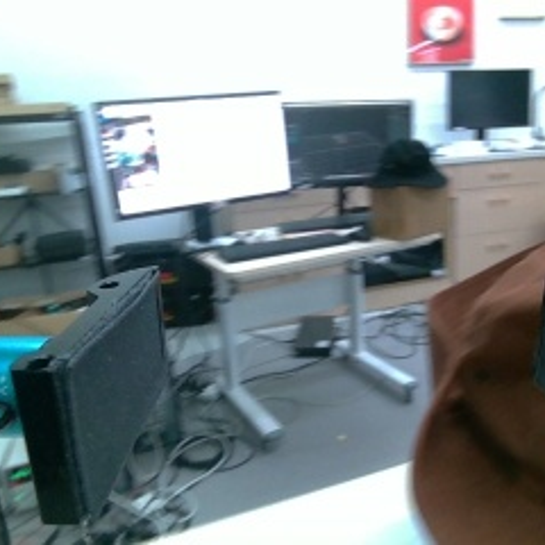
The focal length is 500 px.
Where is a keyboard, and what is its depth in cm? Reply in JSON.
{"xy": [257, 250], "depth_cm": 155.7}
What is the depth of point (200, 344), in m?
2.576
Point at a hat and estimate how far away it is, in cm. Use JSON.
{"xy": [407, 169], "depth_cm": 161.3}
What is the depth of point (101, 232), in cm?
276.4
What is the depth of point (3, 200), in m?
2.773
